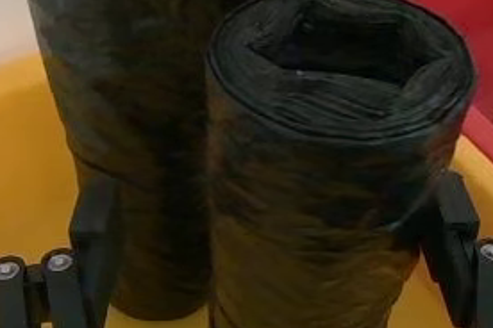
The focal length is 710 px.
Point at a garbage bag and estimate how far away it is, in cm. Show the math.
Pixel: (342, 86)
Endpoints: (208, 165), (447, 165)
Size in the image = 447 - 208 = 239 px
Actual size ~ 4.4 cm
Depth = focal length * actual size / size in the image = 710 * 4.4 / 239 = 13.1 cm
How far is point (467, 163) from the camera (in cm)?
23.4
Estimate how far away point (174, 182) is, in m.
0.197
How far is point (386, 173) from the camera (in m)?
0.117
